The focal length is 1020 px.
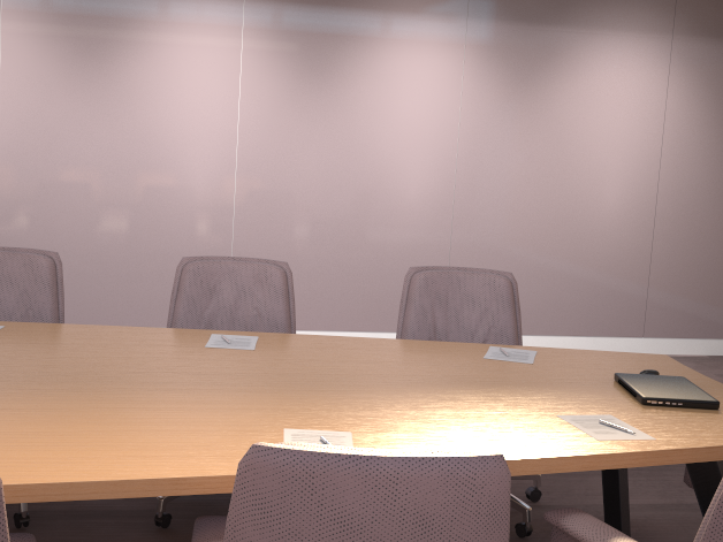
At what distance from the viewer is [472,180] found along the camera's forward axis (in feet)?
23.9

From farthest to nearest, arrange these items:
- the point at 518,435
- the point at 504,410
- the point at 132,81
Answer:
the point at 132,81 > the point at 504,410 > the point at 518,435

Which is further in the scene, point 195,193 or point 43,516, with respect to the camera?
point 195,193

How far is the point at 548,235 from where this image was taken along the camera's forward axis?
747cm

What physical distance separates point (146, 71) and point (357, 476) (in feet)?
17.6

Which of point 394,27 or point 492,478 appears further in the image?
point 394,27

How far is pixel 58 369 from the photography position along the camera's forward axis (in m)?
2.99

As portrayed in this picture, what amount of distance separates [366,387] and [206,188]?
4044 millimetres

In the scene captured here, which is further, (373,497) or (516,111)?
(516,111)

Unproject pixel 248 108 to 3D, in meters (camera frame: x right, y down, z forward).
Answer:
(-0.76, -1.09, 6.84)

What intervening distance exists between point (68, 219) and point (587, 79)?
376 cm

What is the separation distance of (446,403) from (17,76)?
15.1ft

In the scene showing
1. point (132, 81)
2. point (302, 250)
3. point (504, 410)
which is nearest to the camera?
point (504, 410)

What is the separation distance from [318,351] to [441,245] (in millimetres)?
3884

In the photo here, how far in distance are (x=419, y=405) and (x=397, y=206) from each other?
438 cm

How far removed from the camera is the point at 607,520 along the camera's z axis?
12.5ft

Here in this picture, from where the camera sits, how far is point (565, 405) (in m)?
3.00

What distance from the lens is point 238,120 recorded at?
6.83 m

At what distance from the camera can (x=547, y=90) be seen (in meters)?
7.32

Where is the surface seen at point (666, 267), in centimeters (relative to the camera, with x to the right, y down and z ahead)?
(226, -3, 772)

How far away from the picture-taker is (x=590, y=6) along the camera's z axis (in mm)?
7300

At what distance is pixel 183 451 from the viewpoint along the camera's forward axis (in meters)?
2.32

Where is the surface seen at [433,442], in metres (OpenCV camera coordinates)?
(0.18, 0.42, 2.54)
